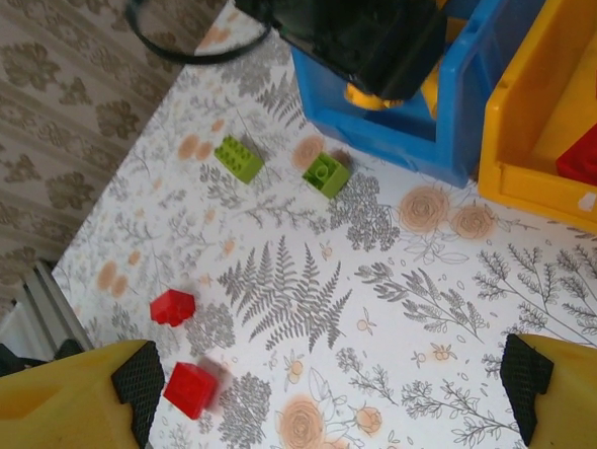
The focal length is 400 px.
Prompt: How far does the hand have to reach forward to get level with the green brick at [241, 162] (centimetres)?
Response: ~34.8 centimetres

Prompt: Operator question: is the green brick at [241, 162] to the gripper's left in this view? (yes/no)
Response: yes

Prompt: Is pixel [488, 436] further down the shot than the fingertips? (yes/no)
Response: yes

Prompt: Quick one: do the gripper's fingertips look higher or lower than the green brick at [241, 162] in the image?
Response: lower

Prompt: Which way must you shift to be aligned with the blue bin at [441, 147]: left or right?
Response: right

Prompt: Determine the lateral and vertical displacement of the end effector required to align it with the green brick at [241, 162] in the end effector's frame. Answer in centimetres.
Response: left by 9.3 centimetres / down by 7.1 centimetres

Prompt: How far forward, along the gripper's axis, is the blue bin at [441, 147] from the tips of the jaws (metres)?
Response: ~0.177 metres

